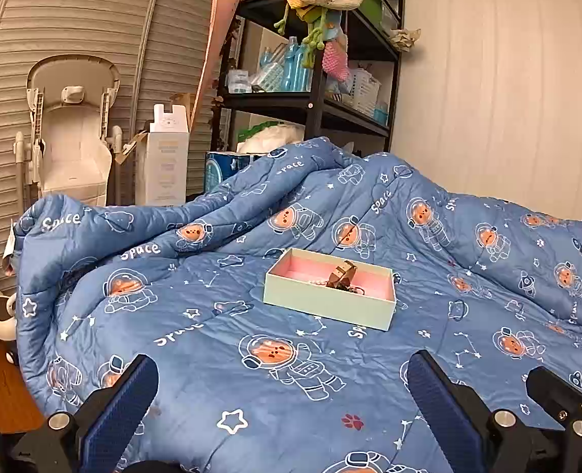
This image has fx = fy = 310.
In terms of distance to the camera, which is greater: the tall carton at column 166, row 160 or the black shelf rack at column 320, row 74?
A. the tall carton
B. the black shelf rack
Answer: B
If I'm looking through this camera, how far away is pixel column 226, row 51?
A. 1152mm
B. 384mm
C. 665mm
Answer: A
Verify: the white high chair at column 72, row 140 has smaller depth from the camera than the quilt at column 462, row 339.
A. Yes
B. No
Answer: B
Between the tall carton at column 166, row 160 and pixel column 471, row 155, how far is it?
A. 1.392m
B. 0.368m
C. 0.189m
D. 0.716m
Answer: A
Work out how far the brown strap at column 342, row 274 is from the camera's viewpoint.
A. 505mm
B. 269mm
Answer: A
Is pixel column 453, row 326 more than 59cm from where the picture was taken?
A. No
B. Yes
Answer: A
